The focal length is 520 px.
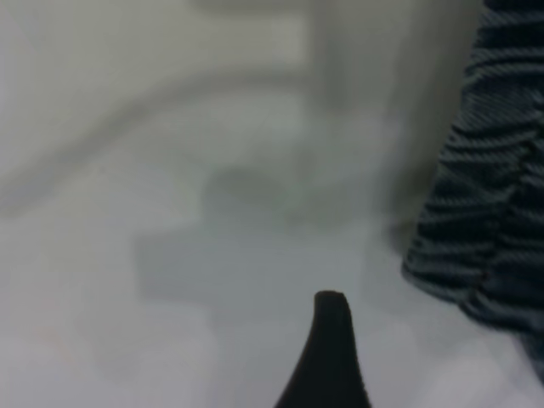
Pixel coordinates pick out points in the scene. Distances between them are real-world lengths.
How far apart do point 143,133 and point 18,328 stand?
64mm

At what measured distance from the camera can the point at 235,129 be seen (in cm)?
13.2

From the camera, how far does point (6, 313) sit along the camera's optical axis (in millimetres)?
140

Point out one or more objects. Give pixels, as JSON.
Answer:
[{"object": "puckered waistband", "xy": [490, 187]}]

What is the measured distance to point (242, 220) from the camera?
0.138 metres

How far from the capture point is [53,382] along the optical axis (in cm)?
14.8

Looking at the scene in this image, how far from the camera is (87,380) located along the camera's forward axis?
0.149 meters

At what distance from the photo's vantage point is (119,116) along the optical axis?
130mm

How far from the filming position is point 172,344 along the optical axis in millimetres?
146

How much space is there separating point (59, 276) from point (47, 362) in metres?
0.027

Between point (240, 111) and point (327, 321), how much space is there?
5.6cm

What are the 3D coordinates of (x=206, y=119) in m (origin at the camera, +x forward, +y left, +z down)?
(0.130, 0.018, -0.023)

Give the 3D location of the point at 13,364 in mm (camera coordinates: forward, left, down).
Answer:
(144, 73, 42)

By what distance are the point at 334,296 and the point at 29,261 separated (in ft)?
0.262

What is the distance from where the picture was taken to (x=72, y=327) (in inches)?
5.65
